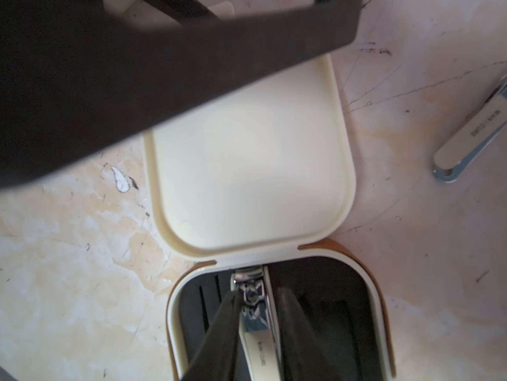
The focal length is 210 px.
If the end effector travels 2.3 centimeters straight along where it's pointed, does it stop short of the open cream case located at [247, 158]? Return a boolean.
true
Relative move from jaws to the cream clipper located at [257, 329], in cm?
0.1 right / 1.0 down / 0.2 back
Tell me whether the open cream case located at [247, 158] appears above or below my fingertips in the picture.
above
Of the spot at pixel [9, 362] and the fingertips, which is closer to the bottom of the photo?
the spot at pixel [9, 362]
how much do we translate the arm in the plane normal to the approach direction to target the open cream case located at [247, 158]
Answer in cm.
0.5 left / 4.9 up
